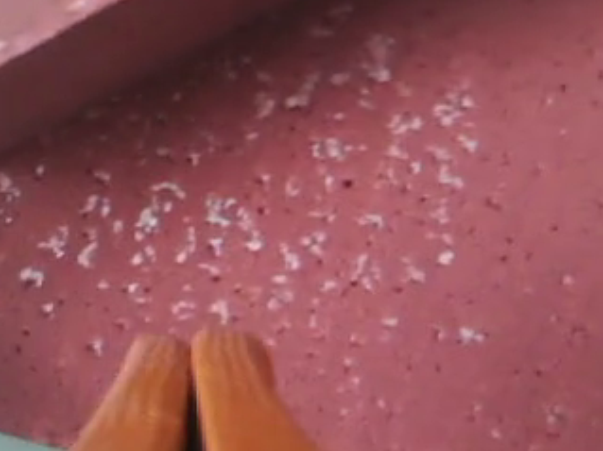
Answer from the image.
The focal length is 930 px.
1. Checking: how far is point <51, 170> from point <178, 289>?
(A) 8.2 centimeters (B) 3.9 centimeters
(B)
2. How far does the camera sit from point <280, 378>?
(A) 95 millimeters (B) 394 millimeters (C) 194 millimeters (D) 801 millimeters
(C)
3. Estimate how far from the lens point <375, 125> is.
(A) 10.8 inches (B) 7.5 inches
(B)
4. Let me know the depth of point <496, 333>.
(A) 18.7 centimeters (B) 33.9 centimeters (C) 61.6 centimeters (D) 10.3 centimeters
(A)
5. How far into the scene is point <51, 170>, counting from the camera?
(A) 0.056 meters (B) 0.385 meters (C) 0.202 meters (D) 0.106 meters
(C)
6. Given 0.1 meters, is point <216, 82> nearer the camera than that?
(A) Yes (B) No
(B)
